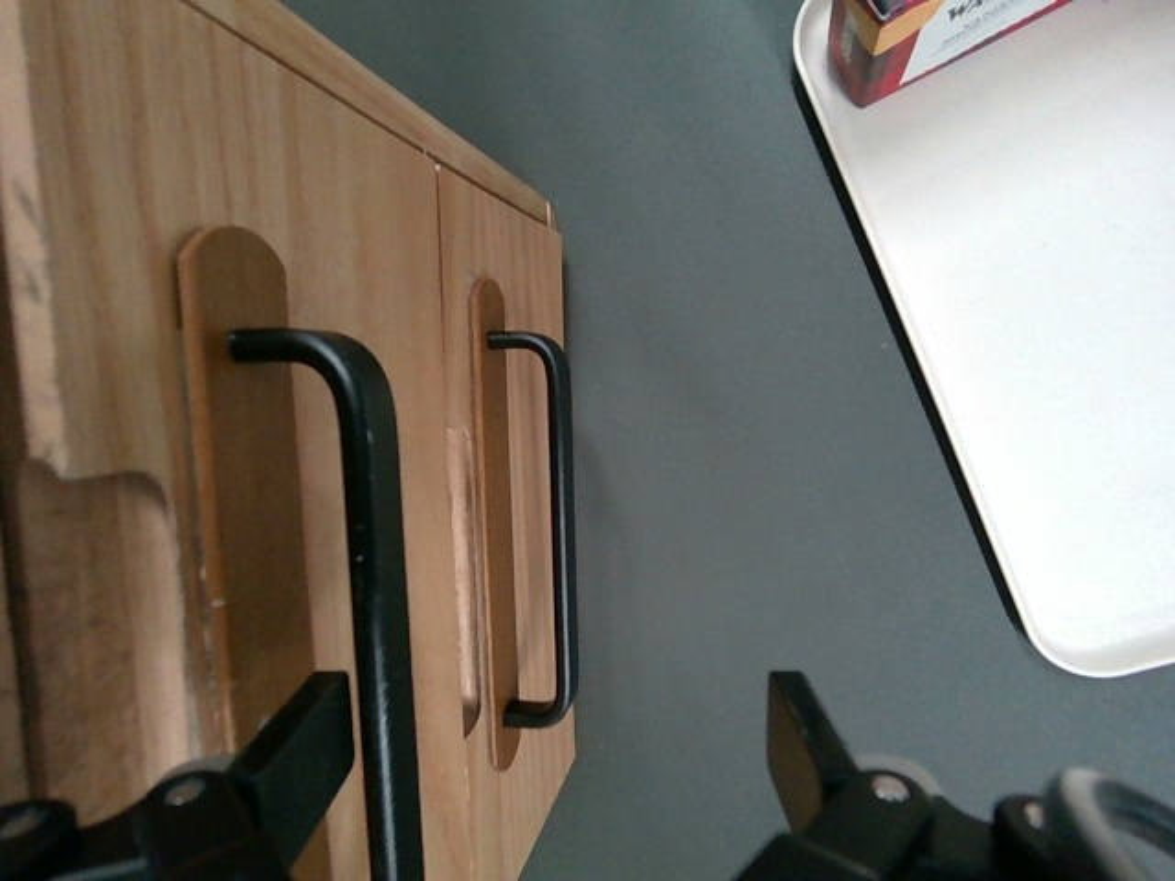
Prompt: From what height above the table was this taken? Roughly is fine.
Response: 40 centimeters

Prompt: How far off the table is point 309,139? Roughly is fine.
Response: 24 centimeters

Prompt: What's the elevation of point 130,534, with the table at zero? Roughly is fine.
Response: 30 centimeters

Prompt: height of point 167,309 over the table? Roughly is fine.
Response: 29 centimeters

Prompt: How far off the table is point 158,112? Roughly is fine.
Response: 29 centimeters

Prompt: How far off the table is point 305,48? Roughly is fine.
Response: 23 centimeters

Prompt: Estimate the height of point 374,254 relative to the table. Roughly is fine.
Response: 21 centimeters

